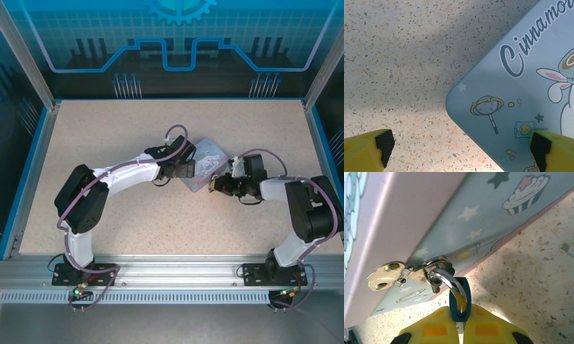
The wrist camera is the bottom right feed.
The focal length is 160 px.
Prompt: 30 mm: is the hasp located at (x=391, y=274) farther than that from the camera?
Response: Yep

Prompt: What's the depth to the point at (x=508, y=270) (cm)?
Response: About 9.1 cm

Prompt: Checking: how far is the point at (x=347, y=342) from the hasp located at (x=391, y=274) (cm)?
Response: About 59.6 cm

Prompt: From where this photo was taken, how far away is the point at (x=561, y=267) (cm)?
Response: About 7.2 cm

